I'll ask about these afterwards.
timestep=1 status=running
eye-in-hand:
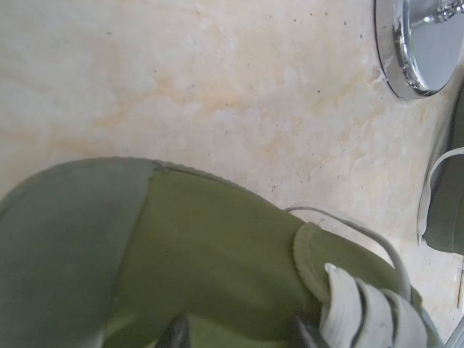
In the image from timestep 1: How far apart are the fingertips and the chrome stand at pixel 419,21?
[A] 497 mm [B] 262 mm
[B]
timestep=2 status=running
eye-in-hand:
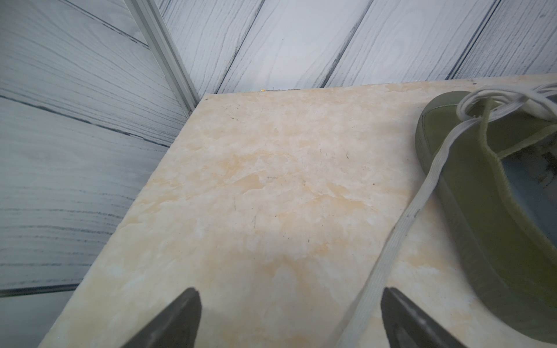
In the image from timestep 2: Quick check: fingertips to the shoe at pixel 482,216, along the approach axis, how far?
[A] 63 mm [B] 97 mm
[A]
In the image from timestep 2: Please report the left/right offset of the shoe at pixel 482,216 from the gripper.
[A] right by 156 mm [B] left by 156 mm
[A]
